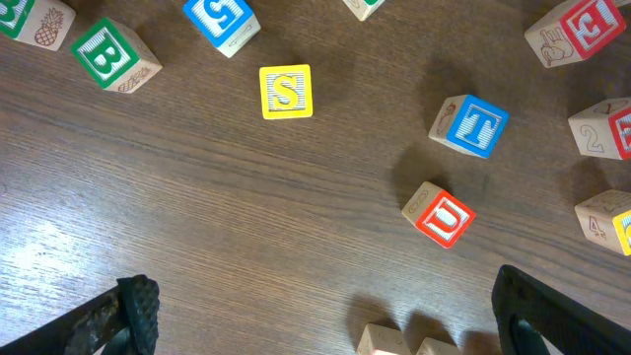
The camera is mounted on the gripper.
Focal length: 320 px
Along the horizontal axis, does the block at (112, 53) sit right of the gripper?
a: No
b: Yes
Answer: a
If someone slid the cube at (469, 123) over to the block at (112, 53), would it travel up or down in the frame?
a: up
b: down
Answer: a
Determine whether the cube at (469, 123) must move left or right to become horizontally centred in the image.
a: left
b: right
Answer: a
